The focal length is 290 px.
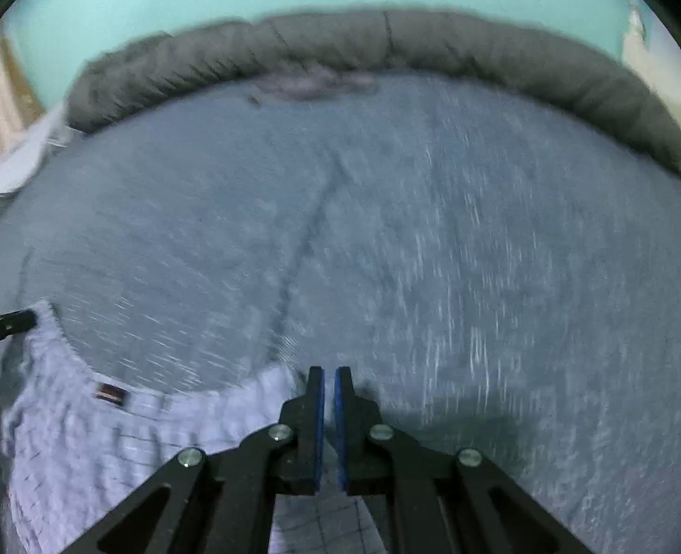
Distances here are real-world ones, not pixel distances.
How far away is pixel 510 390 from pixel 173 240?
0.28 m

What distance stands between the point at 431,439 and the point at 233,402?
0.359 ft

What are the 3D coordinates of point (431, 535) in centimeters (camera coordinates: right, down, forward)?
(1.9, 5.1, 3.9)

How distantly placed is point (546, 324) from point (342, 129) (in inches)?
11.67

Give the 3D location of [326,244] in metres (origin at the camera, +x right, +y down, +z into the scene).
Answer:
(-0.010, -0.024, 0.210)

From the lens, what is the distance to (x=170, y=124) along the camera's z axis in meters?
0.41

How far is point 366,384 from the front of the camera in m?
0.15

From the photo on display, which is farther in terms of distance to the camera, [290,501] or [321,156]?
[321,156]

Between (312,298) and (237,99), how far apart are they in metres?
0.44

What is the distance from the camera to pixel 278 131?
1.088ft

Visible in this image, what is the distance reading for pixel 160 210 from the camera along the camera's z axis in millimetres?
256

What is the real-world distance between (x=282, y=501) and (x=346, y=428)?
0.253 ft

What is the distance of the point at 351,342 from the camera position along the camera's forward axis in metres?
0.16

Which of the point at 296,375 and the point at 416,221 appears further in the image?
the point at 416,221

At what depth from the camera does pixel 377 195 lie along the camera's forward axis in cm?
24.0

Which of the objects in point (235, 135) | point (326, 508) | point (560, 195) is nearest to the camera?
point (326, 508)

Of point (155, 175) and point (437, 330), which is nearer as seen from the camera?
point (437, 330)

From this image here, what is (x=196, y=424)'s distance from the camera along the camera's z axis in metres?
0.14

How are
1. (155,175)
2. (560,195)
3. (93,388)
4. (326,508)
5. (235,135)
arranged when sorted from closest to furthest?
(326,508)
(93,388)
(560,195)
(155,175)
(235,135)

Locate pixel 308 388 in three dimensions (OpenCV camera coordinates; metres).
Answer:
(-0.012, 0.041, 0.102)

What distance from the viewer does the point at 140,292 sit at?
0.641ft

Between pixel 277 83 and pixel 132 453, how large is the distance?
0.53m

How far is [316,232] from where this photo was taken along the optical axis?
0.22 meters
